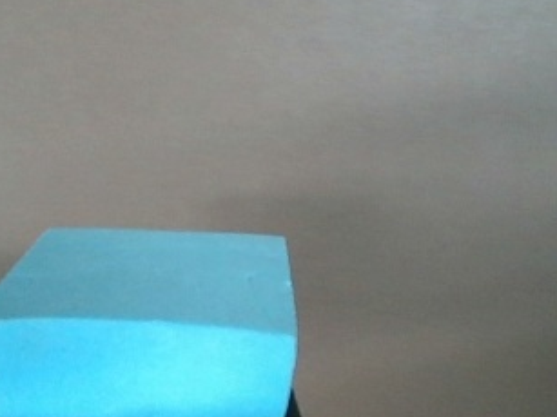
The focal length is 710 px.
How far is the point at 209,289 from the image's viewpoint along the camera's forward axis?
0.146 metres

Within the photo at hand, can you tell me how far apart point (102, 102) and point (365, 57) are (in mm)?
114

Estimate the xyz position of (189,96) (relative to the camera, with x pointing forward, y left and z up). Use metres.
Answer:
(0.292, 0.038, 0.047)

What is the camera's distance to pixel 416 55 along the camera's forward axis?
310mm

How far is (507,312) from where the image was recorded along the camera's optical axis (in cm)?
33.2

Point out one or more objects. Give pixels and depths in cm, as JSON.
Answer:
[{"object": "light blue block", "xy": [138, 343], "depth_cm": 12.6}]

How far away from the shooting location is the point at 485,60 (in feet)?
1.038

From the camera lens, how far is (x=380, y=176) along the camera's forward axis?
312 mm

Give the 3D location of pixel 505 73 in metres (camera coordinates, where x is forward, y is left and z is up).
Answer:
(0.319, -0.098, 0.059)

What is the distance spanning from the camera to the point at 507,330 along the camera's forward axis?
33.3 centimetres

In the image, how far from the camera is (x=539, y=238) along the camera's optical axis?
0.331 metres

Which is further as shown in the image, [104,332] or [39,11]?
[39,11]

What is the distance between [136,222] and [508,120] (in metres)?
0.168

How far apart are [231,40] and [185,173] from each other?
0.193 ft

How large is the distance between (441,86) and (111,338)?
227 millimetres

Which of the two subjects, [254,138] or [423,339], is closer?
[254,138]

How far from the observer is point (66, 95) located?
0.281 m

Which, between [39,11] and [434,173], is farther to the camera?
[434,173]
